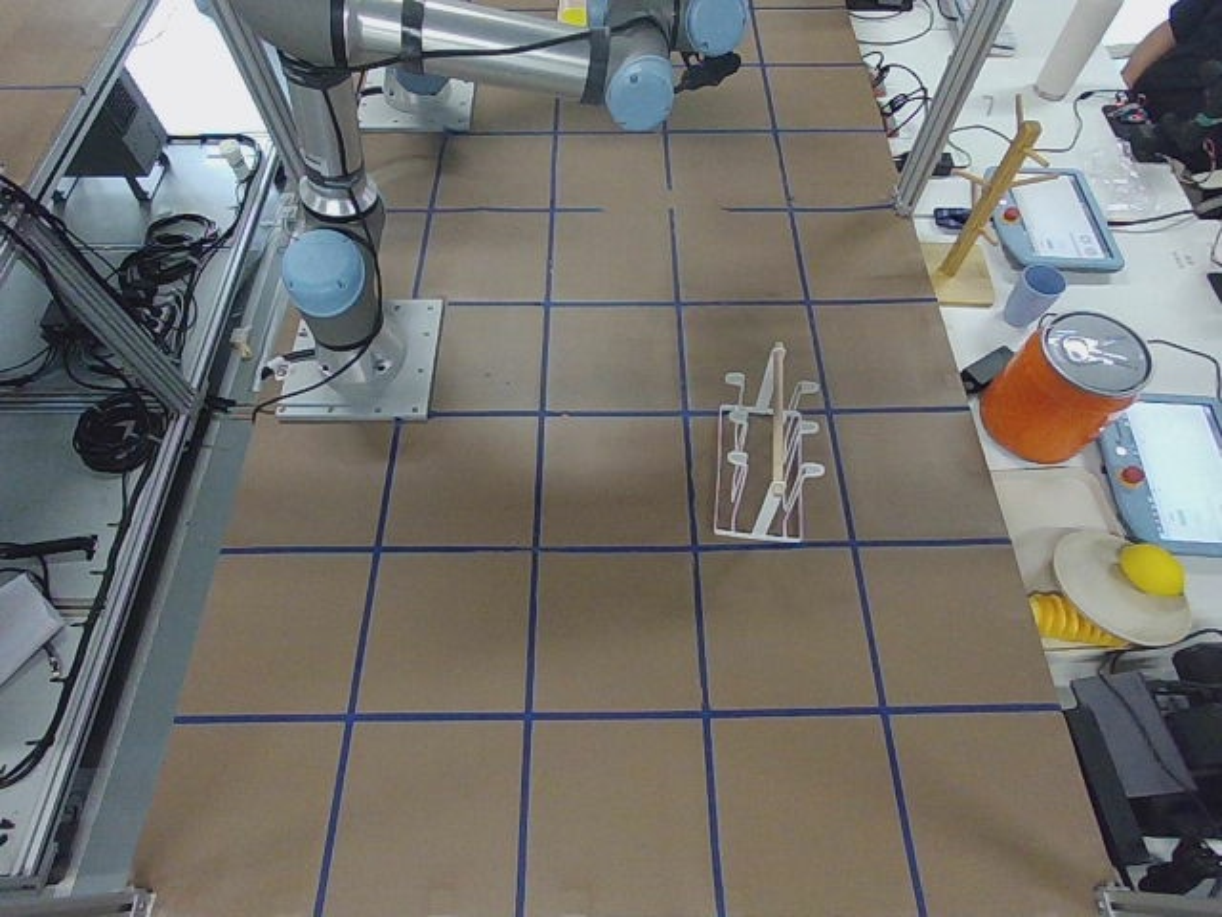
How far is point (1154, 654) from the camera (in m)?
1.050
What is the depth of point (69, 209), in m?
2.367
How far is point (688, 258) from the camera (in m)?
1.351
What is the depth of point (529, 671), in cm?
97.3
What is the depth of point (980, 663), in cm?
97.3
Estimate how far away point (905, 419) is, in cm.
116.8
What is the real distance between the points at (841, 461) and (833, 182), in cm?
65.7
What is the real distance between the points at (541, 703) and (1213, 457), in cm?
118.9
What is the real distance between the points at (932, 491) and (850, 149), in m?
0.811
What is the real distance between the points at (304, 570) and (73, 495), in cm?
124.8
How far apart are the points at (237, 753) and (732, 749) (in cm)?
64.7
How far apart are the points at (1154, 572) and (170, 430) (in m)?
2.202
